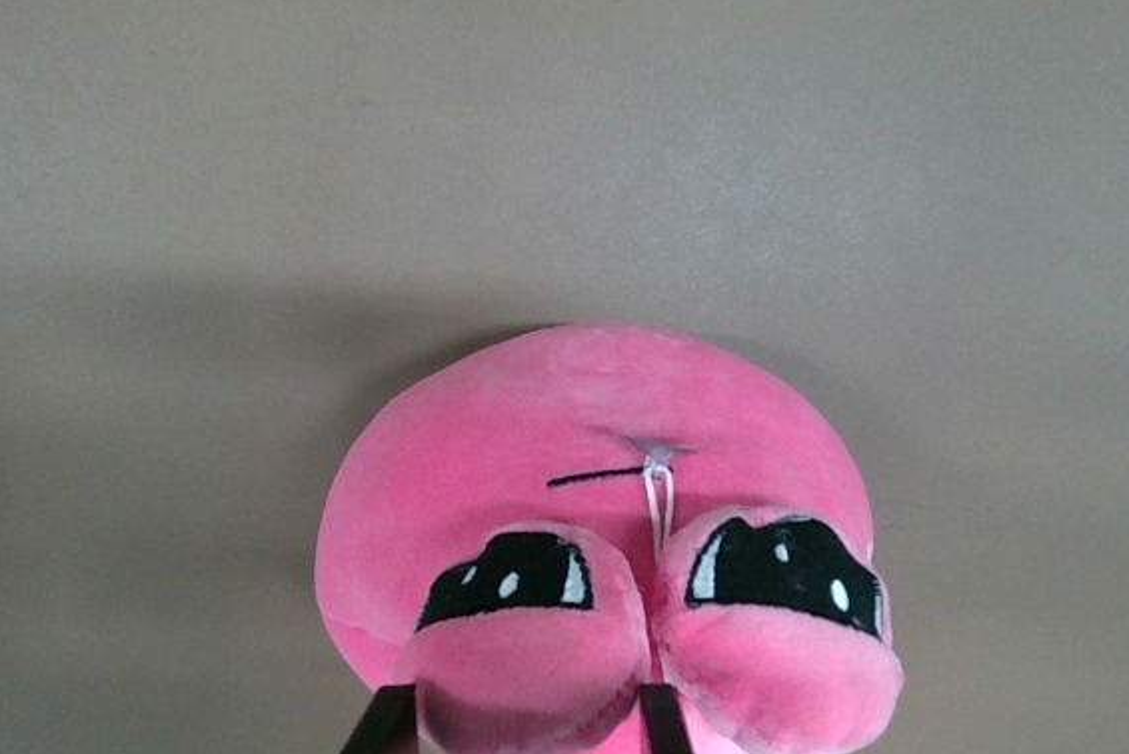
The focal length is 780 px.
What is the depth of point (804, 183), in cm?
30.1
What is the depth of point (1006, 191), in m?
0.305
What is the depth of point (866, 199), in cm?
30.4
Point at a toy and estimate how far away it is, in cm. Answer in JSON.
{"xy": [594, 513], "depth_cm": 19.9}
